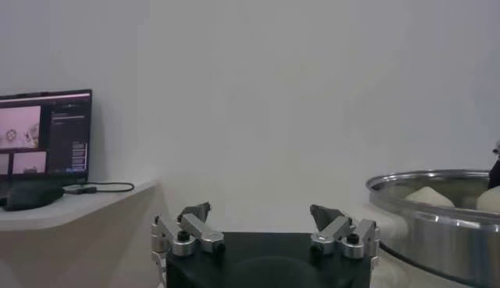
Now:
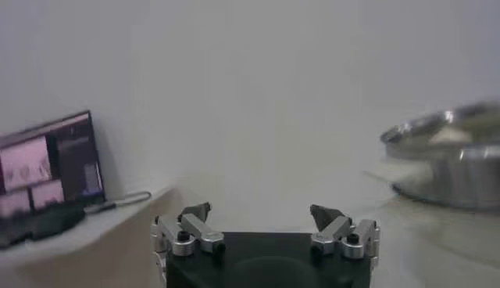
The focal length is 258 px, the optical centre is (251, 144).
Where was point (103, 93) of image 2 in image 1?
[110, 76]
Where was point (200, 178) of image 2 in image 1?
[186, 180]
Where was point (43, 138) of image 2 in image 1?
[38, 107]
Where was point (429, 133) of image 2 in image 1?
[411, 187]
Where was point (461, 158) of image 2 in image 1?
[435, 222]
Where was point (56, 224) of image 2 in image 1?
[34, 197]
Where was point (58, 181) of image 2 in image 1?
[44, 153]
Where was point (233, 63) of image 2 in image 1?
[243, 77]
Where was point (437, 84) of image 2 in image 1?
[428, 141]
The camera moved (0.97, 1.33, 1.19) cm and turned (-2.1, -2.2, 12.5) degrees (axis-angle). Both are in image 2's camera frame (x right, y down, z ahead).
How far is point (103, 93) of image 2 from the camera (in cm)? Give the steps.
In image 1: (110, 76)
Lens distortion: small
Corrected for the turn = (110, 76) rotated by (2.1, 2.2, -12.5) degrees = (109, 98)
Disparity in x = 109 - 103 = 6 px, too small to triangulate
Estimated depth ~ 71.6 cm
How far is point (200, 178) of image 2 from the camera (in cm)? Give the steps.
In image 1: (186, 180)
Lens distortion: small
Corrected for the turn = (186, 180) rotated by (2.1, 2.2, -12.5) degrees = (205, 182)
Disparity in x = 205 - 200 = 5 px, too small to triangulate
Estimated depth ~ 70.1 cm
